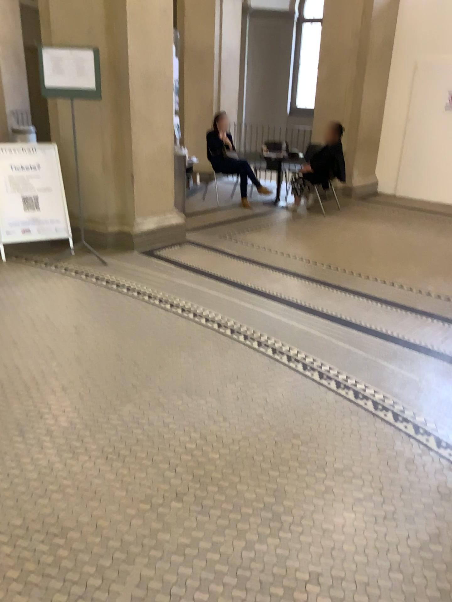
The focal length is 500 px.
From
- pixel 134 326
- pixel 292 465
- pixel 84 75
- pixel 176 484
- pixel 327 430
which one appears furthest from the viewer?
pixel 84 75

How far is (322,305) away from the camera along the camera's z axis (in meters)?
3.91

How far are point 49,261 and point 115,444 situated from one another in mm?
2800

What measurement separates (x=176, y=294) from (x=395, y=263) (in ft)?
7.16

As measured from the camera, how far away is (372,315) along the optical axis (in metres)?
3.77

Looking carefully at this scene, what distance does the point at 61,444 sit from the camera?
2.30 m

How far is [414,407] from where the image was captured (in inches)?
105

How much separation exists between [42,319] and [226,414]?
165cm

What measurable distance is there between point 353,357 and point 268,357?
535mm

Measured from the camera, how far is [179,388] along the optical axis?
277 cm

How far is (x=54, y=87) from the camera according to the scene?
4.18 m

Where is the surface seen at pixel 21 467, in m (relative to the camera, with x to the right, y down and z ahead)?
(-0.89, 0.73, 2.16)

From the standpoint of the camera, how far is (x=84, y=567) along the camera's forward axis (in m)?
1.72

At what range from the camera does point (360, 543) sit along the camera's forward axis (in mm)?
1850

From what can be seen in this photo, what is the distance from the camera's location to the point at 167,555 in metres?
1.77

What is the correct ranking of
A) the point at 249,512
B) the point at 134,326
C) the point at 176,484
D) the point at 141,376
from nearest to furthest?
1. the point at 249,512
2. the point at 176,484
3. the point at 141,376
4. the point at 134,326

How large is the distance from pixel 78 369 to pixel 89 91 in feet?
8.32

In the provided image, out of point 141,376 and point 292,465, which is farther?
point 141,376

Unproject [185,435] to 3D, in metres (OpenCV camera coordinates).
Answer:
(-0.20, 0.65, 2.39)

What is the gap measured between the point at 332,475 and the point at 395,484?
267mm

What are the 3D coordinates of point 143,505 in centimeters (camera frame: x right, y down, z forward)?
(-33, 81, 198)

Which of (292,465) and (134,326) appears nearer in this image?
(292,465)

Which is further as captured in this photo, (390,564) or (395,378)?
(395,378)
